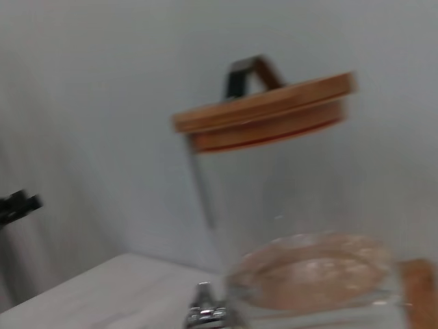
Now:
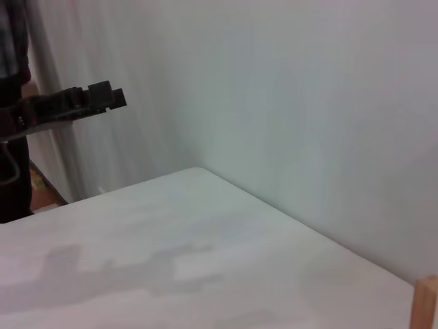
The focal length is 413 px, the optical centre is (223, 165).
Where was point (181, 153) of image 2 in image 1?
[111, 244]
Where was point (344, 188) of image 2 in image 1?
[228, 231]
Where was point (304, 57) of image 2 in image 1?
[177, 143]
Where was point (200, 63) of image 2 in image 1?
[110, 165]
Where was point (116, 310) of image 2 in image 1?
out of view
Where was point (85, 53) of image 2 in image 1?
[15, 180]
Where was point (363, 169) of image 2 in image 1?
[234, 213]
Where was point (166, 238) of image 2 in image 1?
[101, 312]
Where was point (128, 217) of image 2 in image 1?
[67, 305]
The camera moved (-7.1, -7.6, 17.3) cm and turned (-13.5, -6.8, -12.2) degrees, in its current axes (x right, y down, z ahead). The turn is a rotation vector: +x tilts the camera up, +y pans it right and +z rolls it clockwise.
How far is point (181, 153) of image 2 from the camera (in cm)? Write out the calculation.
Match in image 1: (111, 244)
Lens distortion: small
With the camera's turn undone = (111, 244) rotated by (13.5, 6.8, 12.2) degrees = (160, 126)
Parallax in y = 126 − 153 = -27 px
Pixels from centre = 126 − 165 = -39 px
Depth = (focal length × move down − pixels from centre × move ahead) ÷ parallax = (413 × (-7.6) − (-39) × 17.3) ÷ (-27) = (-3138.8 − (-674.7)) ÷ (-27) = -2464.1 ÷ (-27) = 91.3 cm
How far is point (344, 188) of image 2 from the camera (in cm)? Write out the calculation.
Match in image 1: (228, 231)
Lens distortion: small
With the camera's turn undone = (228, 231) rotated by (13.5, 6.8, 12.2) degrees = (273, 139)
Parallax in x = 273 − 344 = -71 px
Pixels from centre = 273 − 223 = 50 px
Depth = (focal length × move right − pixels from centre × move ahead) ÷ parallax = (413 × (-7.1) − 50 × 17.3) ÷ (-71) = (-2932.3 − 865) ÷ (-71) = -3797.3 ÷ (-71) = 53.5 cm
